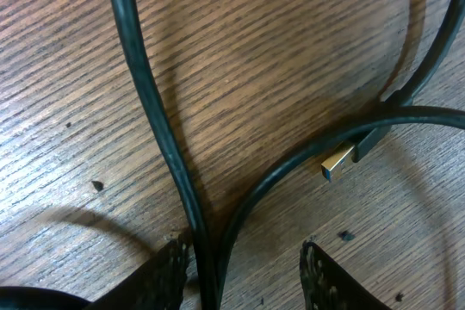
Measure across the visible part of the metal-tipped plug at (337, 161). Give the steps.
Real span ≈ 1.6 cm
Opposite edges: (325, 176), (353, 145)
Span in pixels = √((353 - 325)² + (176 - 145)²) = 42 px
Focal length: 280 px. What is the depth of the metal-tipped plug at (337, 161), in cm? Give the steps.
Distance from the camera = focal length · real span / span in pixels = 280 · 1.6 / 42 = 10.7 cm
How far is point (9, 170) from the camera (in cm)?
8.4
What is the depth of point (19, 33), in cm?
8.0
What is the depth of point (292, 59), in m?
0.10
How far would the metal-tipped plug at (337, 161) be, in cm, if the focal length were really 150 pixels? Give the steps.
Distance from the camera = focal length · real span / span in pixels = 150 · 1.6 / 42 = 5.7 cm
